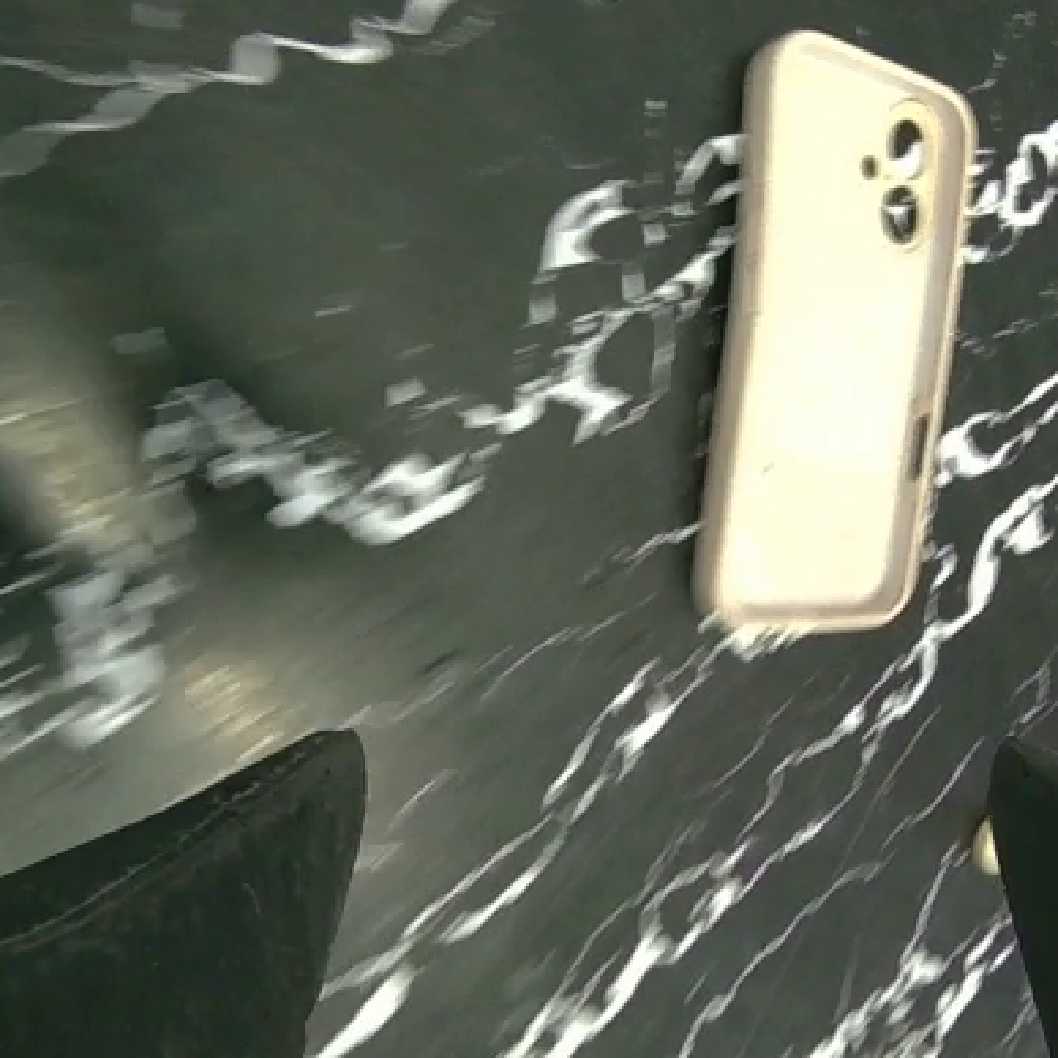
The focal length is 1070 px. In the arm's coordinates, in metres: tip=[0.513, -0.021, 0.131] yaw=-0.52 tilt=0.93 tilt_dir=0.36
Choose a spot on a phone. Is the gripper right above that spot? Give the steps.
Phone: pixel (857, 143)
Going straight down, the gripper lands at: (345, 634)
Gap right in the image ≈ 0.141 m
Gap up in the image ≈ 0.120 m
Image right, in the arm's axes = (cos(yaw), sin(yaw)) = (cos(-0.52), sin(-0.52)) = (0.868, -0.497)
Image up, in the arm's axes = (-sin(yaw), cos(yaw)) = (0.497, 0.868)
Move = gap right × image right + gap up × image up = 0.141 × (0.868, -0.497) + 0.120 × (0.497, 0.868) = (0.182, 0.034) m
Target = tip + move = (0.513, -0.021) + (0.182, 0.034) = (0.695, 0.013) m
Length of the move = √(0.182² + 0.034²) = 0.185 m
Lined up (within 0.02 m)? 0.185 ≥ 0.02, so no
